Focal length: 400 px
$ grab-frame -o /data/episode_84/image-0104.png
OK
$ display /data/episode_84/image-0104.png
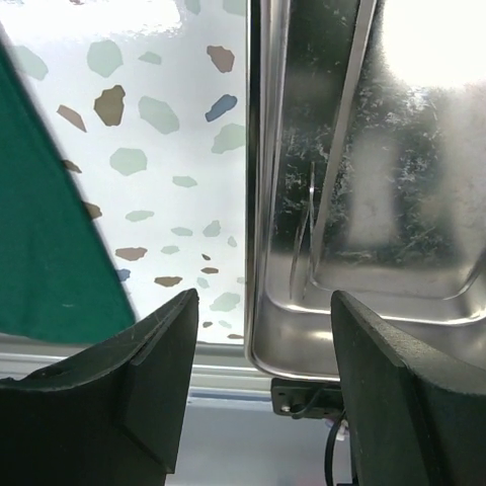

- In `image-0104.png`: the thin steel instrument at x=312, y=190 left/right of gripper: Right
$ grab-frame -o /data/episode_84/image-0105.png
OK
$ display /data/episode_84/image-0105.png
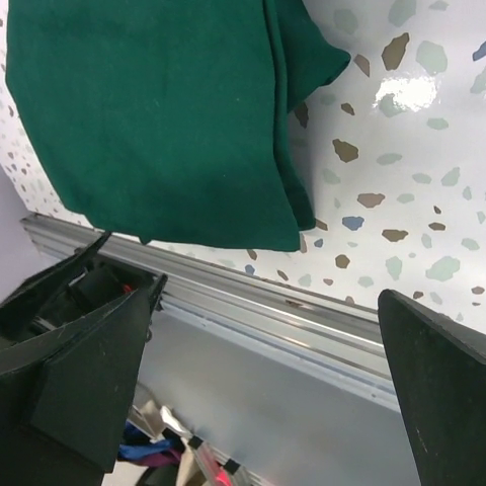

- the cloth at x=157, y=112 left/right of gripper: Left
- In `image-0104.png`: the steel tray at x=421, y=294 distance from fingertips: 13.3 cm
